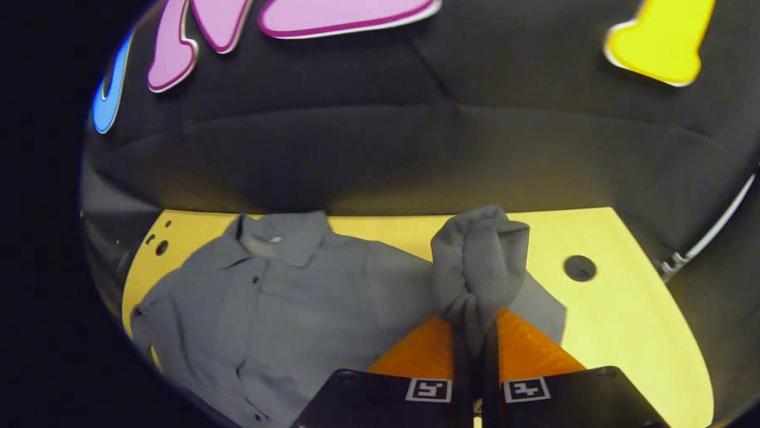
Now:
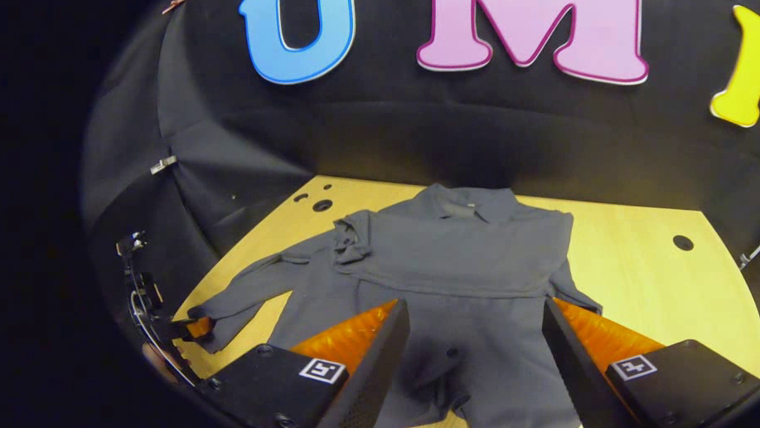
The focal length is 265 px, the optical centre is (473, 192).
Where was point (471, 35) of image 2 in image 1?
[179, 37]
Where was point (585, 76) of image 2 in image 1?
[310, 35]
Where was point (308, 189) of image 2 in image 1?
[156, 228]
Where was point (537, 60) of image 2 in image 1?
[242, 38]
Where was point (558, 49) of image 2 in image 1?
[264, 10]
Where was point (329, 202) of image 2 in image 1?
[166, 244]
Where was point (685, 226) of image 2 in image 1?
[585, 235]
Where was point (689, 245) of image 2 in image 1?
[587, 268]
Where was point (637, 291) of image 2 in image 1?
hidden
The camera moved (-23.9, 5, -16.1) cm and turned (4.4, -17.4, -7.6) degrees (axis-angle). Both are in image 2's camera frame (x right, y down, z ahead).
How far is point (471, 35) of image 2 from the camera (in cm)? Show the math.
Same point in image 1: (179, 37)
Lens distortion: too large to triangulate
Depth by eye ≈ 33.2 cm
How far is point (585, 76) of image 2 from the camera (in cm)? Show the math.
Same point in image 1: (310, 35)
Lens distortion: too large to triangulate
Depth by eye ≈ 35.2 cm
